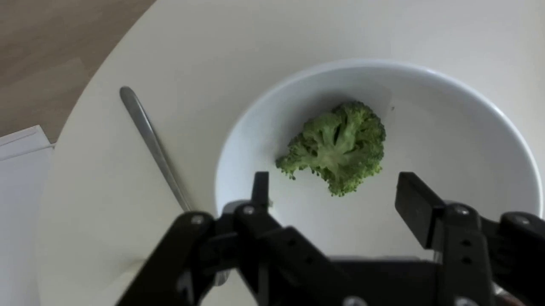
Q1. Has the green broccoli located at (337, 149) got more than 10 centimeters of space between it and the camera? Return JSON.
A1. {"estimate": true}

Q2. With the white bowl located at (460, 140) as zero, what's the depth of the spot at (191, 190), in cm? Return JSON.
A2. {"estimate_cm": 9.5}

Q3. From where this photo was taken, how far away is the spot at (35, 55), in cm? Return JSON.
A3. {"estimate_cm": 118.7}

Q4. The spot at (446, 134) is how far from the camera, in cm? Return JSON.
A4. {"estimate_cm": 18.8}

